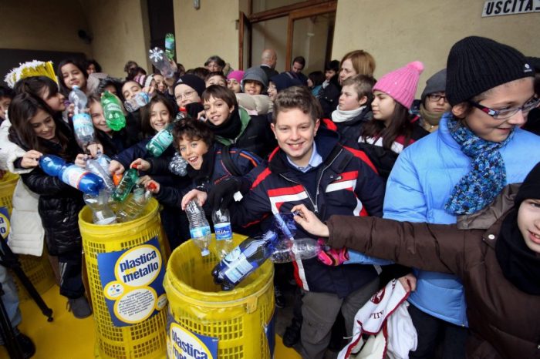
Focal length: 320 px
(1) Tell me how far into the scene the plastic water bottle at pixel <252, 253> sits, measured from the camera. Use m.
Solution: 0.951
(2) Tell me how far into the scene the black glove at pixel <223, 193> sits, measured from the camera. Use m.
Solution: 1.111
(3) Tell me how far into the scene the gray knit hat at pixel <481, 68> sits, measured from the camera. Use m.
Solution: 0.823
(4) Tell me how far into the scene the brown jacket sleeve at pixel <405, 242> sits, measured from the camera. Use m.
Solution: 0.921
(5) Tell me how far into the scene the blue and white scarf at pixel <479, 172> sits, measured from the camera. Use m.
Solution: 0.863
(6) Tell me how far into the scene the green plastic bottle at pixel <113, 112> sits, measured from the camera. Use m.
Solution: 1.767
